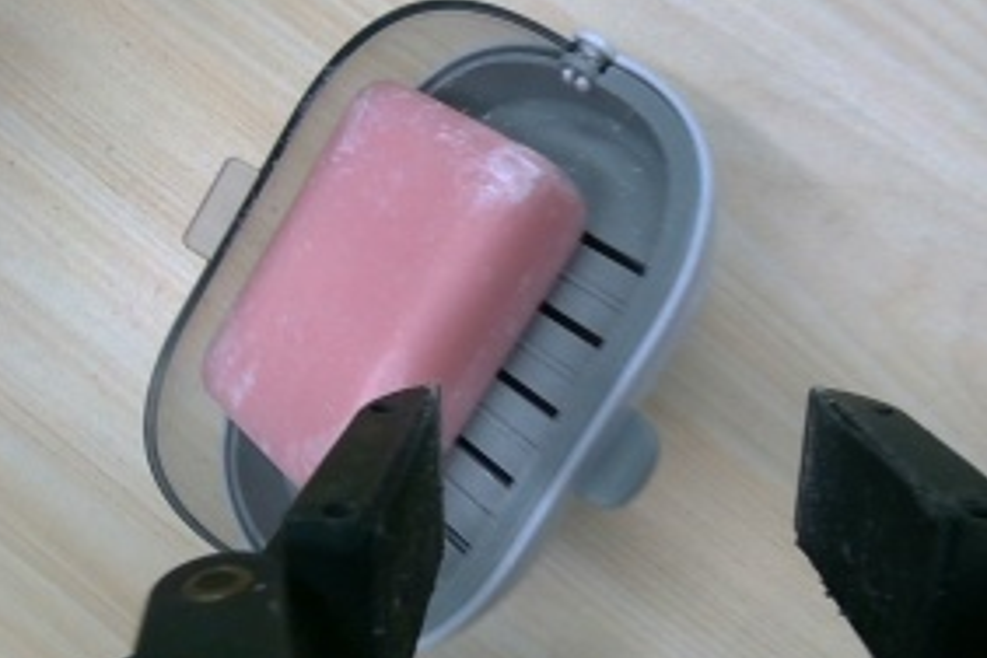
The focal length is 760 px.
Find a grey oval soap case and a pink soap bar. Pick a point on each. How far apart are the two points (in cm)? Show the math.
Grey oval soap case: pixel (558, 442), depth ~ 15.8 cm
Pink soap bar: pixel (397, 285), depth ~ 16.4 cm
Gap in the image plane ~ 4.8 cm
Depth gap = 16.4 - 15.8 = 0.6 cm
Distance = sqrt(gap in the image plane**2 + depth gap**2) = sqrt(4.8**2 + 0.6**2) = 4.8 cm
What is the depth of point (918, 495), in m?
0.075
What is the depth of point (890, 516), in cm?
8.0
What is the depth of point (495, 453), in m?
0.180
